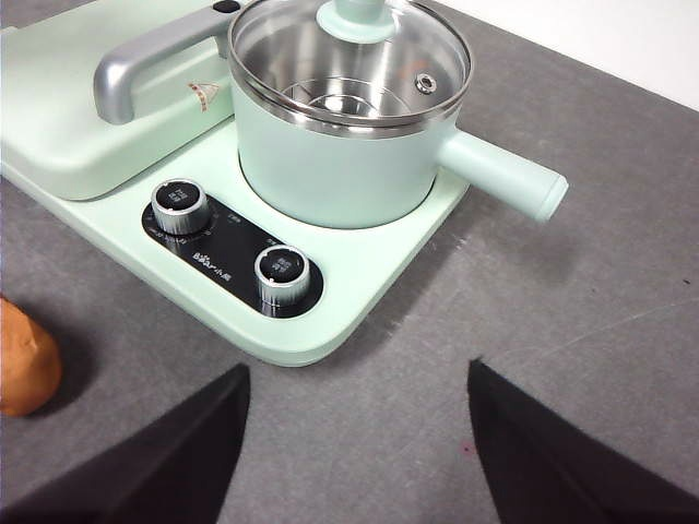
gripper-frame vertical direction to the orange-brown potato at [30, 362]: Down
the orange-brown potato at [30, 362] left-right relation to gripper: Left
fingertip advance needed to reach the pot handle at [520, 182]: 19 cm
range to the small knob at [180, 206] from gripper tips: 23 cm
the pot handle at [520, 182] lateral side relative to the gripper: Right
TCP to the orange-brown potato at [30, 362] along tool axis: 13 cm
